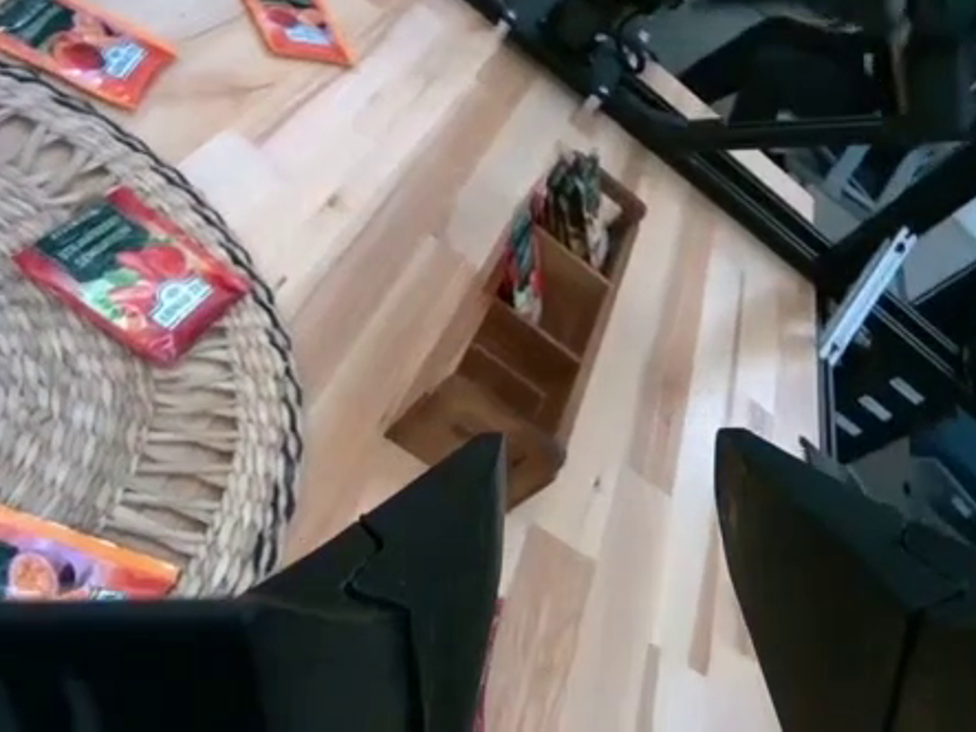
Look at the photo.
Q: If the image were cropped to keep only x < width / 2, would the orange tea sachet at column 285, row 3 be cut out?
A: no
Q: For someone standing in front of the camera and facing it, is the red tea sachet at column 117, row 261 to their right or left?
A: right
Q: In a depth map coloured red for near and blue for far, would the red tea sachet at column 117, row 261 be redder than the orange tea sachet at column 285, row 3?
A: yes
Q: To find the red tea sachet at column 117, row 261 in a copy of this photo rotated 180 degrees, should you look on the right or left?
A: right
